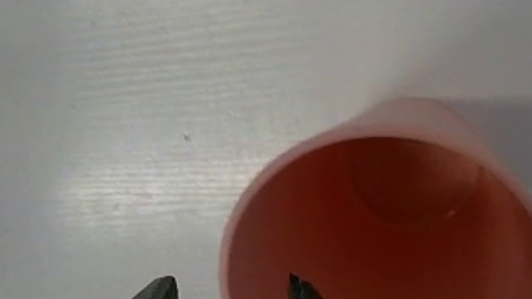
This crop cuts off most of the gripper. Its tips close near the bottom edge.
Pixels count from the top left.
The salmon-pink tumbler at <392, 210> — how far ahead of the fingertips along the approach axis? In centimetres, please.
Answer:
Close to 10.2 cm.
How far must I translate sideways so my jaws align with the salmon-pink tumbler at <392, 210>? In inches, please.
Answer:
For the salmon-pink tumbler at <392, 210>: 2.6 in to the right.
